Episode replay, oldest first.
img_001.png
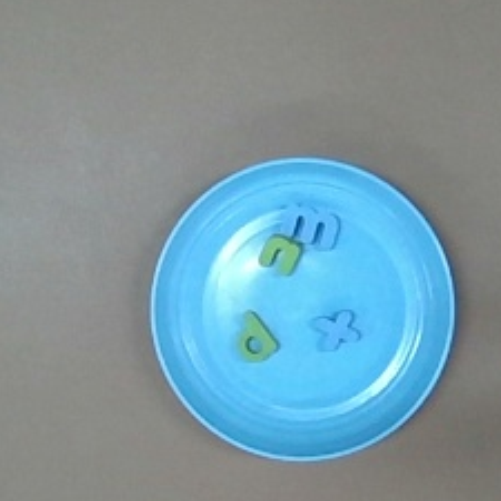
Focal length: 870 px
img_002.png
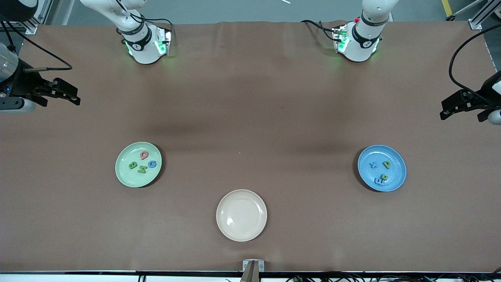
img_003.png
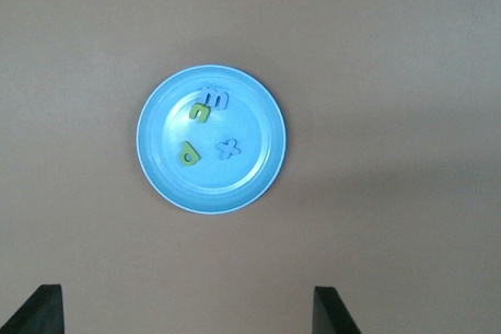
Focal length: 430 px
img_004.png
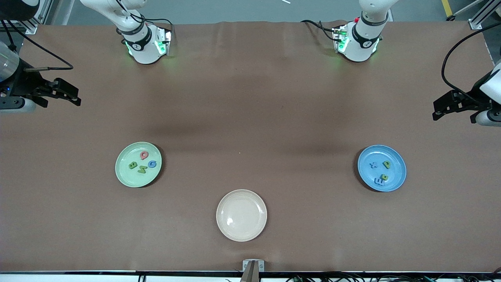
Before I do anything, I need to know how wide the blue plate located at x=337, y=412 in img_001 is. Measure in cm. 20.1
